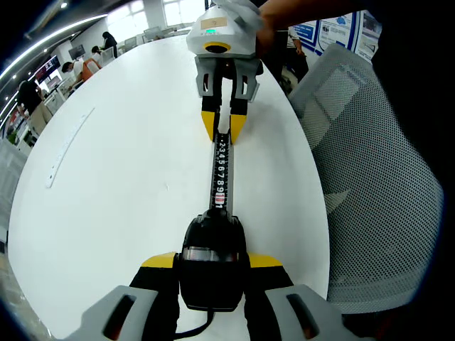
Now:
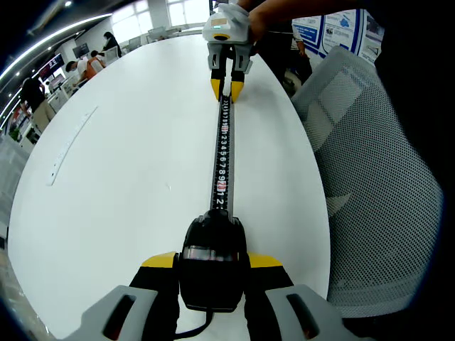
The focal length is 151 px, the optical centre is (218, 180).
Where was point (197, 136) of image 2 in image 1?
[193, 136]
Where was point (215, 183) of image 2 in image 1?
[212, 183]
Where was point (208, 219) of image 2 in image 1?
[207, 220]
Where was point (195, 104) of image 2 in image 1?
[191, 104]
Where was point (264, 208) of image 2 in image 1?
[262, 207]
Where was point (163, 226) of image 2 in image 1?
[161, 227]
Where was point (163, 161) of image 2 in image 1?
[160, 162]
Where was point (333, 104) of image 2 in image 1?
[330, 101]
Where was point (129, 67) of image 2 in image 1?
[124, 68]
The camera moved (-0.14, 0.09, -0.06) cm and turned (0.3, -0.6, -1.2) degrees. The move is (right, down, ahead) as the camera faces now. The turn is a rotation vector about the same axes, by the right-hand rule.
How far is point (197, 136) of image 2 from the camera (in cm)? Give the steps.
In image 1: (193, 136)
Lens distortion: small
Corrected for the turn = (193, 136) rotated by (-0.3, 0.6, 1.2) degrees = (196, 136)
Disparity in x = 196 - 197 = -1 px, too small to triangulate
Depth ≈ 24.1 cm
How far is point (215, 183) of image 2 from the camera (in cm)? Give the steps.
In image 1: (212, 183)
Lens distortion: small
Corrected for the turn = (212, 183) rotated by (-0.3, 0.6, 1.2) degrees = (214, 184)
Disparity in x = 214 - 215 = -1 px, too small to triangulate
Depth ≈ 19.6 cm
